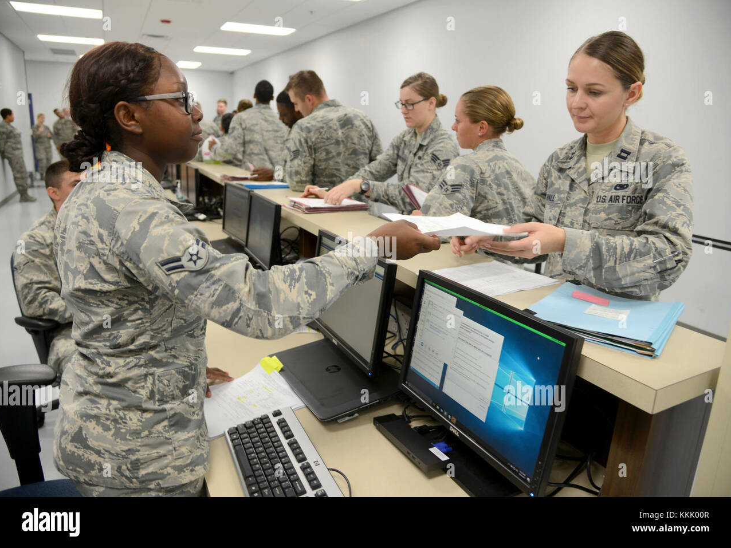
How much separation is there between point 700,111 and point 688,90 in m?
0.16

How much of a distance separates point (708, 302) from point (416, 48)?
4103 mm

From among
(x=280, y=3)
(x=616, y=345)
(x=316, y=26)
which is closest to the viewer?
(x=616, y=345)

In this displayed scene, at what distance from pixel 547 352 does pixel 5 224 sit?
772cm

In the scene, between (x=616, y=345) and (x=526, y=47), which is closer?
(x=616, y=345)

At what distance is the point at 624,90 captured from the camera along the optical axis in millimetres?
1147

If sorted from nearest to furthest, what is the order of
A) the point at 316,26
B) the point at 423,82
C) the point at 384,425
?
the point at 384,425
the point at 423,82
the point at 316,26

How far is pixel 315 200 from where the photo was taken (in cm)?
214

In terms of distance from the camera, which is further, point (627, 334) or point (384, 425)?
point (384, 425)

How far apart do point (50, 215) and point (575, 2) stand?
12.4 ft

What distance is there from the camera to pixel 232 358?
1528 millimetres

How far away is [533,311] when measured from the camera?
89cm

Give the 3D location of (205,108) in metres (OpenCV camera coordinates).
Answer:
(-4.54, -4.70, 13.46)

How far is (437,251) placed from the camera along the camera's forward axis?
4.45 ft

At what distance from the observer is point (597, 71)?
3.74ft

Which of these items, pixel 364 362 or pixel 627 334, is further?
pixel 364 362

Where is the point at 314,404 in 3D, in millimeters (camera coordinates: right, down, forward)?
(-129, 329, 1193)

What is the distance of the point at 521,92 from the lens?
13.7 feet

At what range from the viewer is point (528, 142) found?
4.22m

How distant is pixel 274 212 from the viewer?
2.02 meters

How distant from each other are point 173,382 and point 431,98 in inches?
81.1

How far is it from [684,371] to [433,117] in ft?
6.49

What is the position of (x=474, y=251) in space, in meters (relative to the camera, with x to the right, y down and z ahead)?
(0.30, -0.06, 1.30)
